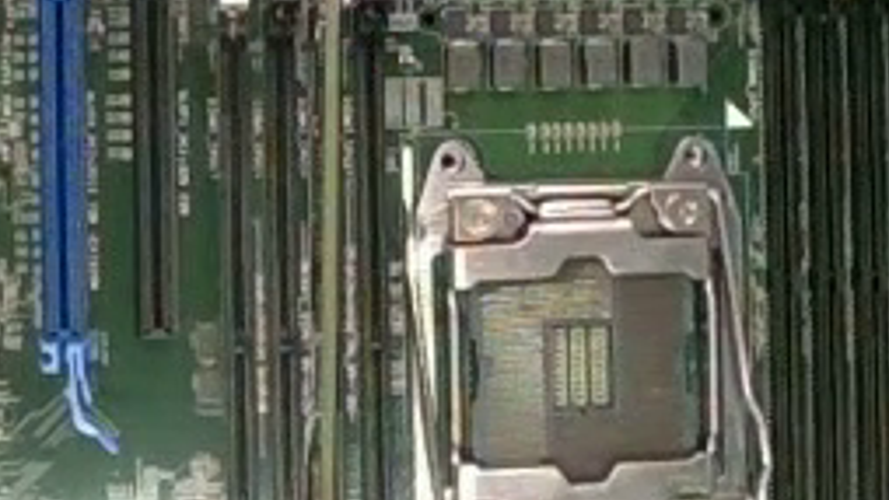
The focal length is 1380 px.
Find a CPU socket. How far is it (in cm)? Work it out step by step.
Position in the image: (589, 424)
Edges: (416, 366), (752, 361)
Size in pixels = √((752 - 416)² + (366 - 361)²) = 336 px
Real size ≈ 7.6 cm
Depth = focal length · real size / size in pixels = 1380 · 7.6 / 336 = 31.2 cm
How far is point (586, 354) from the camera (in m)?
0.312
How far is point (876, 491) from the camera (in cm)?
31.3
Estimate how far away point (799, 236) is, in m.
0.315
